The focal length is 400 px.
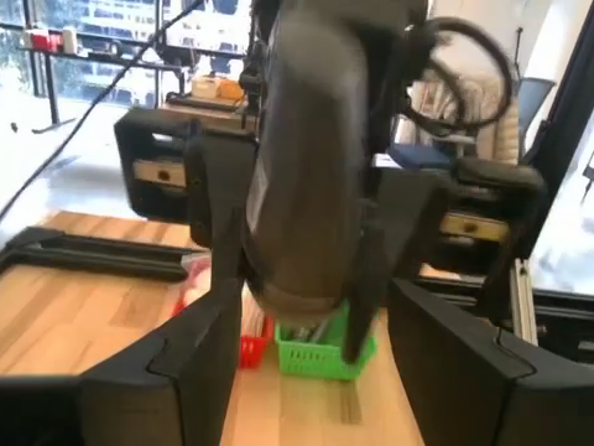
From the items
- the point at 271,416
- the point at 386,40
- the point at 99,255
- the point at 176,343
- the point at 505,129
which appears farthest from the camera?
the point at 505,129

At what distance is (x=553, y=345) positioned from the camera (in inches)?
25.08

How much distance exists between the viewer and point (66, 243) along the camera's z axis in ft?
2.027

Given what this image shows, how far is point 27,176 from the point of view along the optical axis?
118.52 inches

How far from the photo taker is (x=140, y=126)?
174 mm

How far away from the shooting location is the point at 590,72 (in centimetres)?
48.1

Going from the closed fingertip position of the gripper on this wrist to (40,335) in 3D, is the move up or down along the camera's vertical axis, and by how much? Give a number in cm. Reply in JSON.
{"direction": "down", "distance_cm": 11.2}

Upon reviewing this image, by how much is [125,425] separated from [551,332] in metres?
0.736

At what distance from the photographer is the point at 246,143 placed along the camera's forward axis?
0.168 metres

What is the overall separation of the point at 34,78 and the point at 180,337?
5271 millimetres

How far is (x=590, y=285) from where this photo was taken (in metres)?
2.586

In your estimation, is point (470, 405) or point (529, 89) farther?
point (529, 89)

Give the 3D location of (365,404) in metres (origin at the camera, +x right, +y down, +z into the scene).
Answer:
(0.075, 0.199, 0.440)

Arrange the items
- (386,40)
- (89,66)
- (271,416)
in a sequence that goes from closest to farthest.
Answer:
(386,40)
(271,416)
(89,66)

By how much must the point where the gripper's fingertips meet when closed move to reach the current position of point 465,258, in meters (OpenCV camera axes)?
(0.074, -0.003, 0.083)

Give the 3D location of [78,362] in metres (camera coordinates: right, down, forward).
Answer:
(-0.242, 0.154, 0.431)

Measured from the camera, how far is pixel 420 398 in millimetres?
86

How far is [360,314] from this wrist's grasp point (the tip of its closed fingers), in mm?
25

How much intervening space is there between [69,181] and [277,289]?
3.358m

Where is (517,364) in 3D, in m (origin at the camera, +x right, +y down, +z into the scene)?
(0.035, 0.022, 0.063)

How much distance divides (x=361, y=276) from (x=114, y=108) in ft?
15.733

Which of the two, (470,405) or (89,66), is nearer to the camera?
(470,405)

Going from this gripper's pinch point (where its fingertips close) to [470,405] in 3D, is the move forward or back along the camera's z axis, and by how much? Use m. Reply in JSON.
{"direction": "back", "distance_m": 0.041}

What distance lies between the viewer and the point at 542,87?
10.542 feet

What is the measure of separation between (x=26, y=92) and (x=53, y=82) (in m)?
0.345

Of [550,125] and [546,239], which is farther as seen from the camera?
[546,239]

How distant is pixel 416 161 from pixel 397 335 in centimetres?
286.4
